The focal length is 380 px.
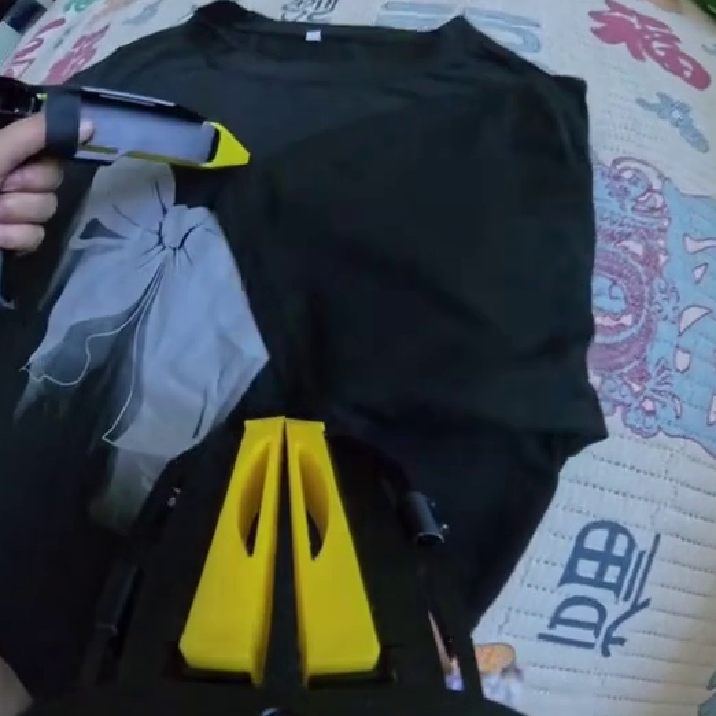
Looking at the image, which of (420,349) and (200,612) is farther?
(420,349)

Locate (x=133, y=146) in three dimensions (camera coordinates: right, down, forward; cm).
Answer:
(-10.5, -11.3, 15.8)

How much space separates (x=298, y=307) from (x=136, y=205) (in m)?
0.141

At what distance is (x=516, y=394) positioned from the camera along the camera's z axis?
0.507ft

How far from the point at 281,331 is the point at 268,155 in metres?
0.109

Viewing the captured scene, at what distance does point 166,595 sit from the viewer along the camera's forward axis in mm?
54

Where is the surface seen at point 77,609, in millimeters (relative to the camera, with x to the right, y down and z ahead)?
(-174, 154, 159)

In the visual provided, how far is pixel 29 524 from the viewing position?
17.7 cm

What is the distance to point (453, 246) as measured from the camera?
174 millimetres

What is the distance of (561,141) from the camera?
0.596 feet

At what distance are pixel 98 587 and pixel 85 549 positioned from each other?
0.083 ft

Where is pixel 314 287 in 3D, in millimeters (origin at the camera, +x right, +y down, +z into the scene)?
(-20, -34, 181)

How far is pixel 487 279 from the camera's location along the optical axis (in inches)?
6.62

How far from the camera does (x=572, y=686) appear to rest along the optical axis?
12.2cm

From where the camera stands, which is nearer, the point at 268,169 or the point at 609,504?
the point at 609,504

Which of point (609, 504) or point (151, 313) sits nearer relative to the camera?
point (609, 504)

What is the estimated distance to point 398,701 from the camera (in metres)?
0.040

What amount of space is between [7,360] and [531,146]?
14.57 inches

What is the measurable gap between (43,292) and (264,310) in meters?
0.183

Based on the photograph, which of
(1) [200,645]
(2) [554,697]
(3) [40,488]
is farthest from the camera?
(3) [40,488]

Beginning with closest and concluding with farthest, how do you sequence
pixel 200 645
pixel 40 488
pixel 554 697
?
pixel 200 645 → pixel 554 697 → pixel 40 488

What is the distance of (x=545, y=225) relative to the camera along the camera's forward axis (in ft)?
0.563

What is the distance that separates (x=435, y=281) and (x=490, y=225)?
0.133 feet
